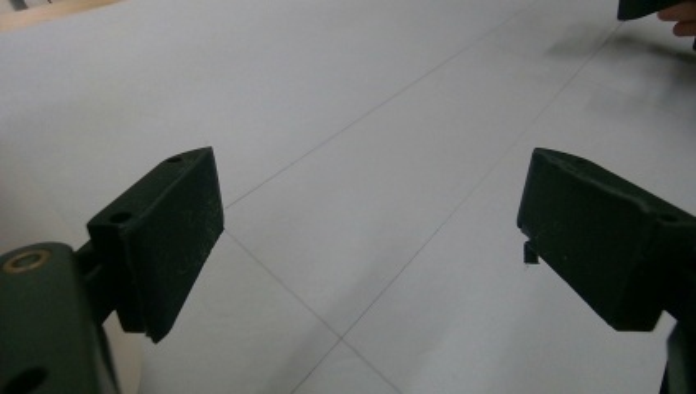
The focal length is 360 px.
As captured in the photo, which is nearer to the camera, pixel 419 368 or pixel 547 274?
pixel 419 368

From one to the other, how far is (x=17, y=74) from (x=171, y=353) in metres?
0.258

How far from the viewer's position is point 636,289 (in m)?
0.066

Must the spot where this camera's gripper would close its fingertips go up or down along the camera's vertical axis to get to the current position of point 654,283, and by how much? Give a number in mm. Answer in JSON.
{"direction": "down", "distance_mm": 21}

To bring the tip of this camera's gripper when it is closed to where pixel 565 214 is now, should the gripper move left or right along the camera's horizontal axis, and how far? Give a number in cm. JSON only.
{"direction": "right", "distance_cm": 4.6}

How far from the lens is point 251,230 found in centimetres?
17.7

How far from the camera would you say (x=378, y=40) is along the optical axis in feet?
1.097

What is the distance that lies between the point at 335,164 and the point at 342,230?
4.9 cm

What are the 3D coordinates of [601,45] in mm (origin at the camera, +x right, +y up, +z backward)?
(258, 155, -359)

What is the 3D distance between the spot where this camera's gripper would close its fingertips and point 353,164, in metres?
0.108

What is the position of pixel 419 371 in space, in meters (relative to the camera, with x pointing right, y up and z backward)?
(0.028, -0.068, -0.137)

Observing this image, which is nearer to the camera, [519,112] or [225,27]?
[519,112]

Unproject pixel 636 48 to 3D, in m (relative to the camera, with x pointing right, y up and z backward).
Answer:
(0.294, 0.151, -0.360)

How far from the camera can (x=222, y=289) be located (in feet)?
0.505

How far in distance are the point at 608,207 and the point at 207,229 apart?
0.295ft

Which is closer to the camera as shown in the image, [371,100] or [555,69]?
[371,100]

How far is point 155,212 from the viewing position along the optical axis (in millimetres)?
69

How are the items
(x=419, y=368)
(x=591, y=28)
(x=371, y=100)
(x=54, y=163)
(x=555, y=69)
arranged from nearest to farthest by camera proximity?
1. (x=419, y=368)
2. (x=54, y=163)
3. (x=371, y=100)
4. (x=555, y=69)
5. (x=591, y=28)

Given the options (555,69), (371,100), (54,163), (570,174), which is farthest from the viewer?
(555,69)

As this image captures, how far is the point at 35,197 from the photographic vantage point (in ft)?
0.592

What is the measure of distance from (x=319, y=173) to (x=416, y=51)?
18.2cm

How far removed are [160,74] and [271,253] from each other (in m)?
0.189

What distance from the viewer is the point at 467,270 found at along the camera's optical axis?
17.1 centimetres

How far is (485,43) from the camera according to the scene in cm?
34.4

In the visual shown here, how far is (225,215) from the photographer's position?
0.182 metres

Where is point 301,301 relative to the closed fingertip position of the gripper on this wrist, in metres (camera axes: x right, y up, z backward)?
(-0.025, -0.050, -0.046)

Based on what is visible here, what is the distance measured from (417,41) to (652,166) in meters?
0.212
